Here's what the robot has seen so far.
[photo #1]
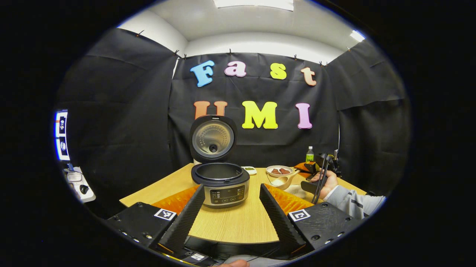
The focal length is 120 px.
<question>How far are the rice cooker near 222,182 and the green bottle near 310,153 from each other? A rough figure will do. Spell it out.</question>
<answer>seventy-five centimetres</answer>
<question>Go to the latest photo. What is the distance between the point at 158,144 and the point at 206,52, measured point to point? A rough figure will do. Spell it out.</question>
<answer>one hundred thirty-one centimetres</answer>
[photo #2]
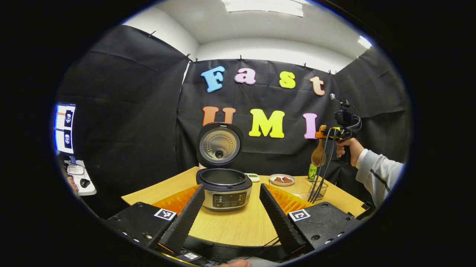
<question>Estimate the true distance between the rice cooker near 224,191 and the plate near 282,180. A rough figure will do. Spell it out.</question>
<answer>fifty-nine centimetres</answer>
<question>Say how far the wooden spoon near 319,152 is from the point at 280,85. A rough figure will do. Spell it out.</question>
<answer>one hundred centimetres</answer>
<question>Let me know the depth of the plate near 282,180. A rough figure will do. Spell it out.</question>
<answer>eighty-one centimetres</answer>
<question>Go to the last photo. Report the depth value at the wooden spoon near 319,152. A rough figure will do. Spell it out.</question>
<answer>forty-six centimetres</answer>
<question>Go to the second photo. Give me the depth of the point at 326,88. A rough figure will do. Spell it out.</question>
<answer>one hundred six centimetres</answer>
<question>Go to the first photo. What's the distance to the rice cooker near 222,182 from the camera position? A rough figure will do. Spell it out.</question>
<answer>thirty-nine centimetres</answer>
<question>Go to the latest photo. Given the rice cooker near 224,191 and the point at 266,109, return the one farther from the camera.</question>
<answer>the point at 266,109</answer>
